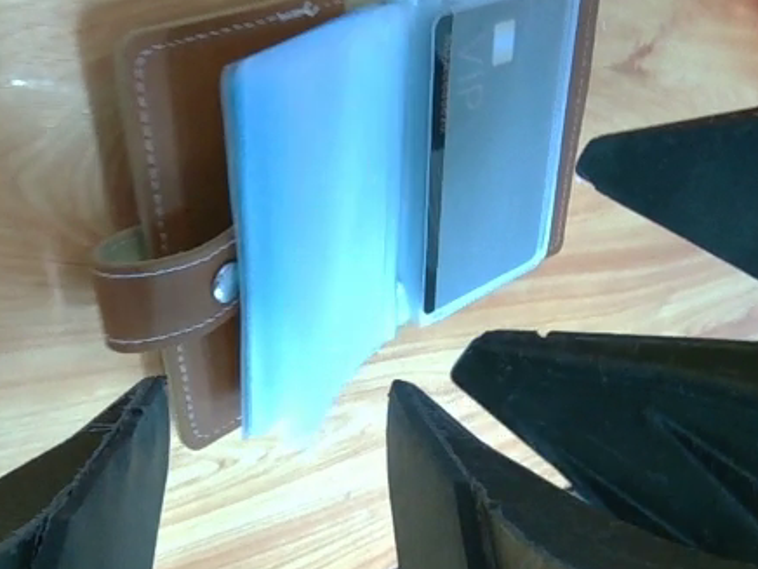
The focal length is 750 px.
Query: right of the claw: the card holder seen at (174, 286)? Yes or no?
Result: no
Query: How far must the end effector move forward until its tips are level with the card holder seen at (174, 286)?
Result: approximately 1.8 centimeters
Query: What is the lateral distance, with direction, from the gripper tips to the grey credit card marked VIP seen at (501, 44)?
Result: 5.9 centimeters right
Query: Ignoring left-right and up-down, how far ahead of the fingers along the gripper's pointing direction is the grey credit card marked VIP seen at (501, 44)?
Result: approximately 9.7 centimeters
